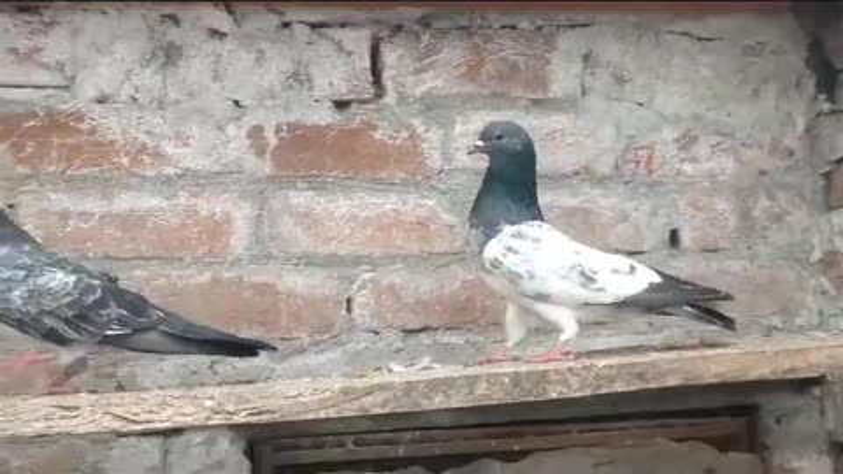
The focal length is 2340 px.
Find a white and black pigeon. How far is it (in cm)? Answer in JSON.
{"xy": [555, 255], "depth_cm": 213.3}
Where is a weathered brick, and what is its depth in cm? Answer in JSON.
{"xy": [139, 223], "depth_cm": 228.7}
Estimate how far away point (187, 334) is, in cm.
208.9
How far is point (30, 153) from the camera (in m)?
2.27
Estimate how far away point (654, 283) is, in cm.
213.0
